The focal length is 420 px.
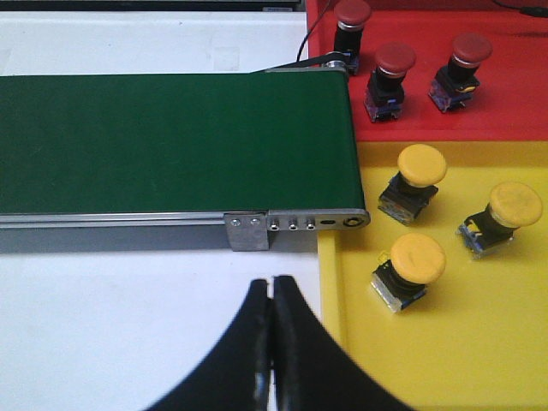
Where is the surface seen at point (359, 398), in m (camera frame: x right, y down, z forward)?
(0.013, 0.030, 0.063)

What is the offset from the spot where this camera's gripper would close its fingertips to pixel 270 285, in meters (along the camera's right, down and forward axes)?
(-0.004, 0.038, 0.212)

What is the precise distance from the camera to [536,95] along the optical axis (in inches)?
18.54

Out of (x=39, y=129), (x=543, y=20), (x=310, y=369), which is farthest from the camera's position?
(x=543, y=20)

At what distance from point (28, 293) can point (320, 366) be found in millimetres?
372

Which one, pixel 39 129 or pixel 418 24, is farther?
pixel 418 24

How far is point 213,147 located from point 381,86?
18.4 centimetres

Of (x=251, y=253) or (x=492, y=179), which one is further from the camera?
(x=492, y=179)

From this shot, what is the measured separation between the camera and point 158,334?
1.146 ft

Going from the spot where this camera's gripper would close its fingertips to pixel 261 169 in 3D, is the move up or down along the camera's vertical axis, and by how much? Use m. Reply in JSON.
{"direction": "up", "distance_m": 0.053}

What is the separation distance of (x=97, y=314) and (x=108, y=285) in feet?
0.08

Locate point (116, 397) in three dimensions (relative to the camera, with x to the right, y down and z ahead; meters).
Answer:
(-0.119, 0.155, 0.326)

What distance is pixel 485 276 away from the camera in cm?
36.7

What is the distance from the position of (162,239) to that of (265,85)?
0.17 meters

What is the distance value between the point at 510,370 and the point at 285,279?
0.30 metres

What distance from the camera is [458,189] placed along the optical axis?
16.26 inches

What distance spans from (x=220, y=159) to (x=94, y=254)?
149mm

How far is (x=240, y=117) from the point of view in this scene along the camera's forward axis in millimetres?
374

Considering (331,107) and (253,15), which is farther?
(253,15)

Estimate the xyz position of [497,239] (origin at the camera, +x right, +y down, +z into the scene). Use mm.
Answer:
(185, 36, 349)

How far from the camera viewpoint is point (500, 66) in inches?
19.48

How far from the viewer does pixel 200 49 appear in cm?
52.3

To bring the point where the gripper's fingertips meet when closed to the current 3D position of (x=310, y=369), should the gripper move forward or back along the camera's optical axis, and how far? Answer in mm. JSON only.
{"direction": "back", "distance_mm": 45}

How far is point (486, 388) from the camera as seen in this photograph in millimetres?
323

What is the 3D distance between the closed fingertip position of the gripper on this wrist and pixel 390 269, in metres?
0.23

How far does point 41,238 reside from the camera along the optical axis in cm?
39.4

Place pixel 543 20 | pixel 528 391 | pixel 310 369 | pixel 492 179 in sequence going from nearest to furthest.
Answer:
1. pixel 310 369
2. pixel 528 391
3. pixel 492 179
4. pixel 543 20
